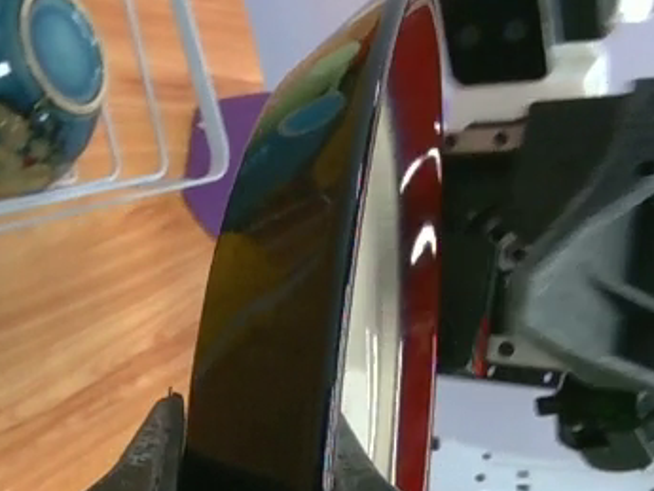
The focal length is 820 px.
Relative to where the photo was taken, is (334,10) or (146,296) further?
(334,10)

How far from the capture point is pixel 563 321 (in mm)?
217

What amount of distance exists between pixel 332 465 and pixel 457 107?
0.803 ft

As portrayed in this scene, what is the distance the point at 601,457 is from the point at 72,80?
311mm

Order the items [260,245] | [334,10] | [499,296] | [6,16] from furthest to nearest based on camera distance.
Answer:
[334,10] > [6,16] > [499,296] > [260,245]

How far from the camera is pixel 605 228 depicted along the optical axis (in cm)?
23.9

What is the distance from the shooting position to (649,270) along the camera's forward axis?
0.257m

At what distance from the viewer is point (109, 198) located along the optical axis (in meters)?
0.538

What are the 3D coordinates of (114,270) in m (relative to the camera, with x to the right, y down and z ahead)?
(-0.142, 0.016, 0.535)

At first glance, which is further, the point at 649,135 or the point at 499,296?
the point at 499,296

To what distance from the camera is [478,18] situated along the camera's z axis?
323 millimetres

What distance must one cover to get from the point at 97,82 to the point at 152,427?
308 millimetres

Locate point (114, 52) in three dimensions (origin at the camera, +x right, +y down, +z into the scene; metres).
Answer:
(-0.153, -0.138, 0.589)

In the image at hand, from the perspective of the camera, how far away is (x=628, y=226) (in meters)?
0.256

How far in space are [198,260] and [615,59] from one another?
1.440ft

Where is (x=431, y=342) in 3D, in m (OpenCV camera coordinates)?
(0.035, 0.034, 0.286)

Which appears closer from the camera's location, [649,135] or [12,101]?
[649,135]

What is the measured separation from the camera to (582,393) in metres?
0.380

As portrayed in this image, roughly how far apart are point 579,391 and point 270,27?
0.631 metres

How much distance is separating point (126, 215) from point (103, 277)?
56 millimetres

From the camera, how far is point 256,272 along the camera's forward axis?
0.113m

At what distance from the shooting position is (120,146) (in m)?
0.571

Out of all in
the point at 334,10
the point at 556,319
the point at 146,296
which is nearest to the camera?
the point at 556,319
